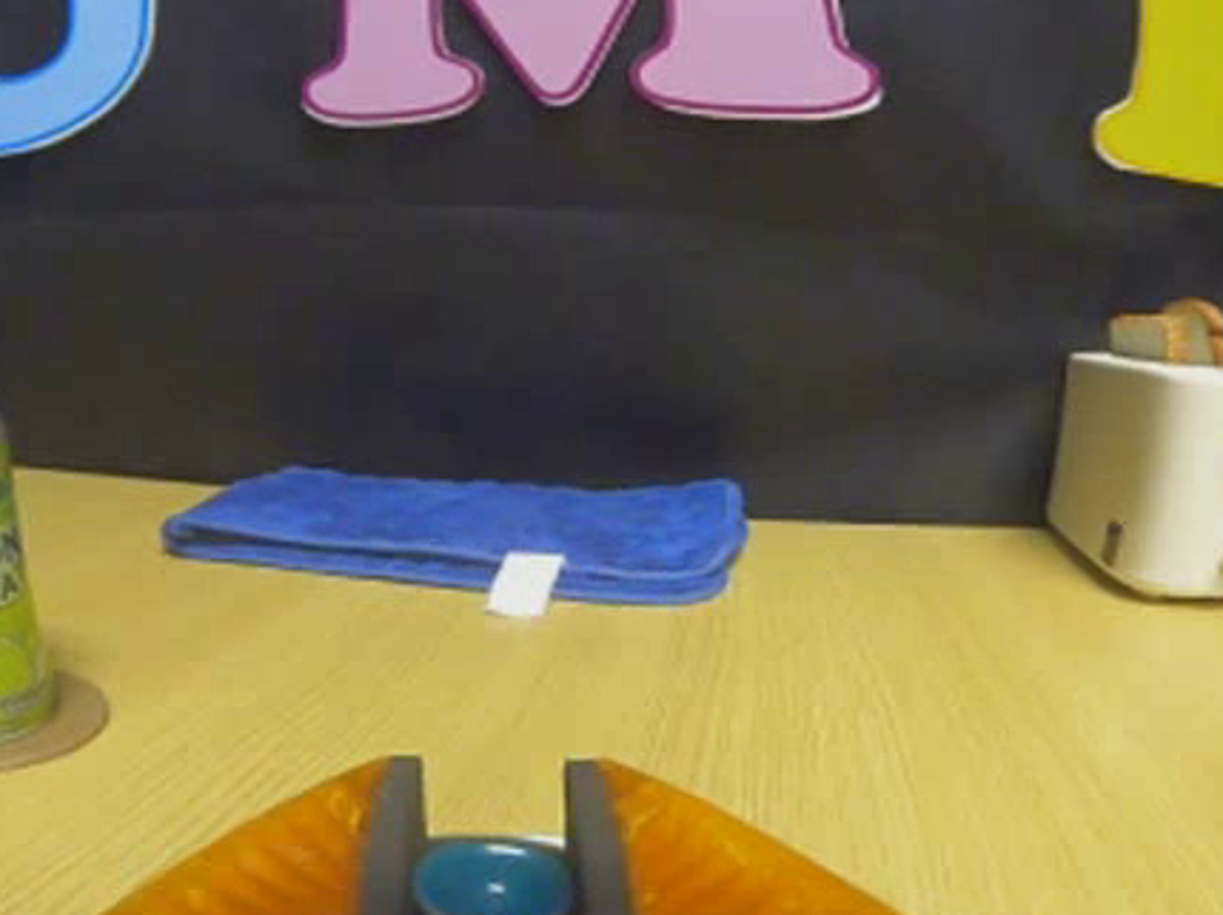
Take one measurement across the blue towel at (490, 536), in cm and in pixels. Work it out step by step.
Real size ≈ 35.1 cm
Endpoints: (166, 527), (739, 543)
Size in pixels = √((739 − 166)² + (543 − 527)²) = 573 px
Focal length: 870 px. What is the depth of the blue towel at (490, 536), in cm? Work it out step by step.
Distance = focal length × real size ÷ size in pixels = 870 × 35.1 ÷ 573 = 53.3 cm
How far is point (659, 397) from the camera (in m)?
0.58
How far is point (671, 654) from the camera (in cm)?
38.0
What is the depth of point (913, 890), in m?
0.19
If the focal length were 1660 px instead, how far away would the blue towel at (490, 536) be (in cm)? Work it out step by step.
Distance = focal length × real size ÷ size in pixels = 1660 × 35.1 ÷ 573 = 101.7 cm
